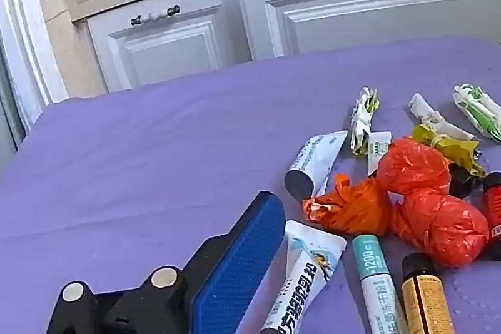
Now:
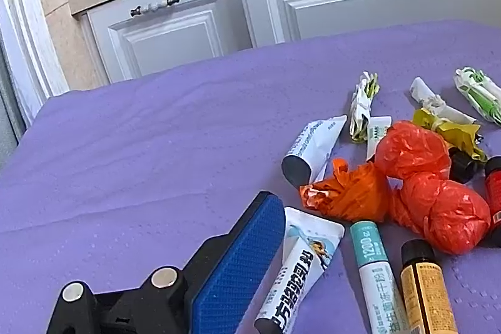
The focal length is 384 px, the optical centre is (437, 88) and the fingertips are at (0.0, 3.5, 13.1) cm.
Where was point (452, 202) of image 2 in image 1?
[452, 217]
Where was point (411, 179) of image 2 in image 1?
[412, 194]
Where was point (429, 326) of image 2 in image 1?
out of view
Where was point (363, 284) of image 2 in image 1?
[364, 295]
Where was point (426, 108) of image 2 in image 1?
[426, 124]
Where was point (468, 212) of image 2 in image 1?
[467, 226]
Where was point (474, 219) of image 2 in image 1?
[473, 233]
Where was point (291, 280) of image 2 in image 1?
[296, 292]
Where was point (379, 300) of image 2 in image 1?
[381, 311]
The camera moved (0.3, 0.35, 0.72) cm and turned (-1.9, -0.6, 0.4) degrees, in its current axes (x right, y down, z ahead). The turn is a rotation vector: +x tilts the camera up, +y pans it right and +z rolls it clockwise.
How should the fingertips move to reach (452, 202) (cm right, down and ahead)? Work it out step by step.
In image 1: (452, 217)
Lens distortion: small
With the camera's turn undone = (452, 217) rotated by (1.9, 0.6, -0.4) degrees = (457, 203)
Disparity in x = 457 - 452 = 5 px, too small to triangulate
Depth by eye ≈ 21.4 cm
Right of the camera ≈ 0.9 cm
Down from the camera ≈ 6.5 cm
Offset = (right, down, depth) - fingertips = (0.9, 6.5, 21.4) - (0.0, 3.5, 13.1) = (0.9, 3.0, 8.3) cm
Between the fingers? no
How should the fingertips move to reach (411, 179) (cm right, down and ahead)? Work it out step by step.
In image 1: (412, 194)
Lens distortion: small
With the camera's turn undone = (412, 194) rotated by (1.9, 0.6, -0.4) degrees = (417, 181)
Disparity in x = 417 - 411 = 6 px, too small to triangulate
Depth by eye ≈ 22.5 cm
Right of the camera = (x - centre x) * depth / focal length = (411 - 437) * 22.5 / 384 = -1.5 cm
Down from the camera = (y - centre y) * depth / focal length = (179 - 88) * 22.5 / 384 = 5.3 cm
Offset = (right, down, depth) - fingertips = (-1.5, 5.3, 22.5) - (0.0, 3.5, 13.1) = (-1.5, 1.8, 9.4) cm
Between the fingers? no
